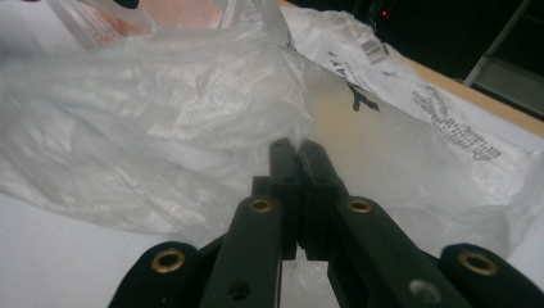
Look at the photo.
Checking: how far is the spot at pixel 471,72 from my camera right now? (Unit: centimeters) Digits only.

138.9

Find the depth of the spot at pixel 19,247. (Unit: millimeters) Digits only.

174

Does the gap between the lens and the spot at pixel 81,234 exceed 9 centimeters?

yes

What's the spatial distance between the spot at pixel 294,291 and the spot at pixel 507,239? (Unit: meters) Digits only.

0.180

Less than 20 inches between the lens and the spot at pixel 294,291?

yes

